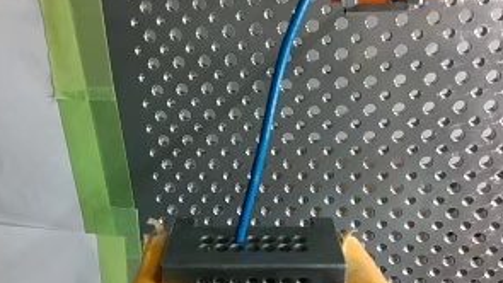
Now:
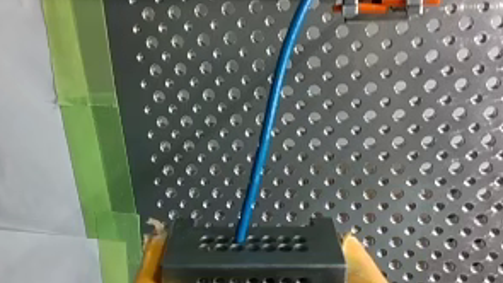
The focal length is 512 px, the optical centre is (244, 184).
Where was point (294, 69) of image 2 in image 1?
[293, 62]
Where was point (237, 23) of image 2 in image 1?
[236, 15]
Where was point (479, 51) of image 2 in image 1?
[480, 44]
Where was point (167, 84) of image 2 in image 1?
[166, 77]
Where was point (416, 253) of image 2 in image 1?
[416, 247]
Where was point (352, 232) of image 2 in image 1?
[351, 229]
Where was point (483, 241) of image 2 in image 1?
[483, 235]
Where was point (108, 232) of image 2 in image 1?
[106, 227]
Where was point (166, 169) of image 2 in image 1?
[164, 164]
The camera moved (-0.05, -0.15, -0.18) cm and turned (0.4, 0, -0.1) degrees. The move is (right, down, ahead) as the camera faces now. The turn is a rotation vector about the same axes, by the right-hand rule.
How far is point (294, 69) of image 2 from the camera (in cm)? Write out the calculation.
Same point in image 1: (293, 62)
Lens distortion: small
Corrected for the turn = (293, 62) rotated by (-0.4, 0, 0.1) degrees = (293, 66)
Disparity in y = 66 - 69 = -3 px, too small to triangulate
Estimated depth ~ 37.1 cm
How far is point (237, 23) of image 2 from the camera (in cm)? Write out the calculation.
Same point in image 1: (236, 15)
Lens distortion: small
Corrected for the turn = (236, 15) rotated by (-0.4, 0, 0.1) degrees = (236, 19)
Disparity in y = 19 - 23 = -4 px, too small to triangulate
Estimated depth ~ 36.8 cm
